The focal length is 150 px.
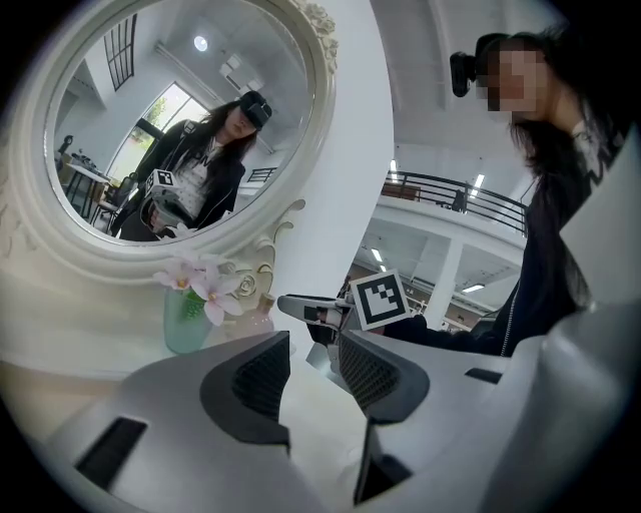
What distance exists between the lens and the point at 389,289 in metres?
0.17

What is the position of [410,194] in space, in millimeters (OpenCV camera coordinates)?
(1899, -1269, 2733)

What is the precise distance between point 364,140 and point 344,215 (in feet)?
1.01

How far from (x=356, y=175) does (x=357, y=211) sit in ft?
0.57

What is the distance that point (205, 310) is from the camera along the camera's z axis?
0.410ft

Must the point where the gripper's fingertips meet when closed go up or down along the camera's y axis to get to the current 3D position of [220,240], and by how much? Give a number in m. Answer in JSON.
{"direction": "up", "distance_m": 0.077}

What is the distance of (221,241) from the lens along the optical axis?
0.22 m

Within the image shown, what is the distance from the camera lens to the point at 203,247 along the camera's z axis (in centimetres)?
19.9

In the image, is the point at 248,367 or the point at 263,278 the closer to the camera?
the point at 248,367

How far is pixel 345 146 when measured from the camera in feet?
1.31

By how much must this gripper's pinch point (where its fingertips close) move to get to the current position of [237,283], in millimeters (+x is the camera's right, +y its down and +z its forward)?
(-107, -20, 61)

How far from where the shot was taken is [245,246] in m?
0.27

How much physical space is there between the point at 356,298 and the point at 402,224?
9.293 feet

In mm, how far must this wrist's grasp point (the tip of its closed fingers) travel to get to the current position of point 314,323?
104

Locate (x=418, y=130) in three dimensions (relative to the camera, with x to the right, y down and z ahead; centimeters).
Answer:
(260.8, -328.7, 284.7)

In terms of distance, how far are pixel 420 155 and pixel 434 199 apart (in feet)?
6.75

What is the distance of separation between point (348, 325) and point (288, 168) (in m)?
0.31

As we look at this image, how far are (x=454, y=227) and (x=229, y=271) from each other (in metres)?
3.00

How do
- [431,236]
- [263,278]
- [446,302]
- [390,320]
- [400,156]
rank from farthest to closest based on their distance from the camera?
[400,156], [431,236], [446,302], [263,278], [390,320]

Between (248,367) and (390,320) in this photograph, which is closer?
(248,367)

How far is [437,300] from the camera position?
184.7 cm

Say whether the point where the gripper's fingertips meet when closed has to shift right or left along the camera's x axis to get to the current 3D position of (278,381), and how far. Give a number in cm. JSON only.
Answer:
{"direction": "left", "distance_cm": 3.7}

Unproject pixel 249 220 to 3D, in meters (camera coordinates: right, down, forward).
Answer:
(-0.121, -0.062, 0.250)

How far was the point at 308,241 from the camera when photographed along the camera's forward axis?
42.4cm

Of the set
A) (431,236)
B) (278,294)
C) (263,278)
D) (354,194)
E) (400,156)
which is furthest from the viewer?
(400,156)

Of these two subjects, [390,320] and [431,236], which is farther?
[431,236]

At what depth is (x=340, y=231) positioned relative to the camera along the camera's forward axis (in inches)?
22.62
